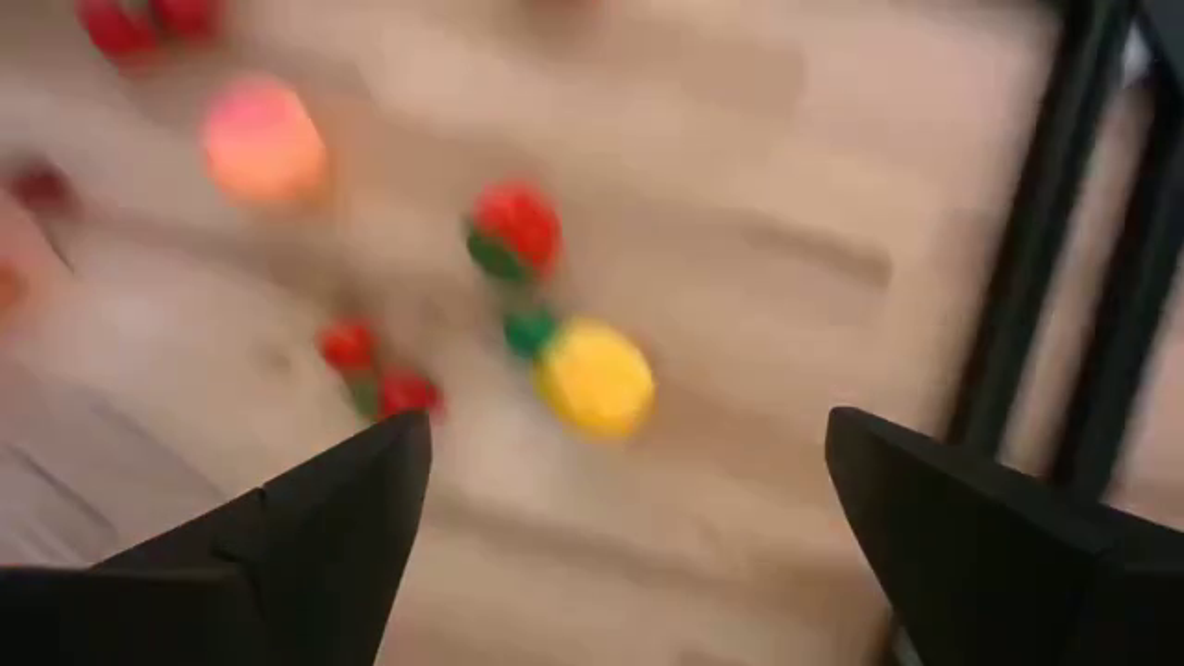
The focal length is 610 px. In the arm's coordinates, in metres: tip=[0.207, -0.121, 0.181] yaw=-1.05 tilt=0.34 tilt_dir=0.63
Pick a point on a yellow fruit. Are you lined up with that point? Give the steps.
Yellow fruit: at (594, 378)
Going straight down, the gripper lands at: (627, 366)
Error right in the image ≈ -0.013 m
Error up in the image ≈ -0.005 m
Image right, in the arm's axes = (cos(yaw), sin(yaw)) = (cos(-1.05), sin(-1.05)) = (0.498, -0.867)
Image up, in the arm's axes = (-sin(yaw), cos(yaw)) = (0.867, 0.498)
Move = error right × image right + error up × image up = -0.013 × (0.498, -0.867) + (-0.005) × (0.867, 0.498) = (-0.011, 0.009) m
Target = tip + move = (0.207, -0.121) + (-0.011, 0.009) = (0.196, -0.112) m
Distance to move = √((-0.011)² + 0.009²) = 0.014 m
Lined up (within 0.02 m)? 0.014 < 0.02, so yes
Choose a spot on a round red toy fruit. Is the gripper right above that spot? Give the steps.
Round red toy fruit: at (346, 339)
Going straight down, the gripper lands at: (627, 366)
Error right in the image ≈ -0.132 m
Error up in the image ≈ 0.010 m
Image right, in the arm's axes = (cos(yaw), sin(yaw)) = (cos(-1.05), sin(-1.05)) = (0.498, -0.867)
Image up, in the arm's axes = (-sin(yaw), cos(yaw)) = (0.867, 0.498)
Move = error right × image right + error up × image up = -0.132 × (0.498, -0.867) + 0.010 × (0.867, 0.498) = (-0.057, 0.119) m
Target = tip + move = (0.207, -0.121) + (-0.057, 0.119) = (0.150, -0.002) m
Distance to move = √((-0.057)² + 0.119²) = 0.132 m
Lined up (within 0.02 m)? 0.132 ≥ 0.02, so no
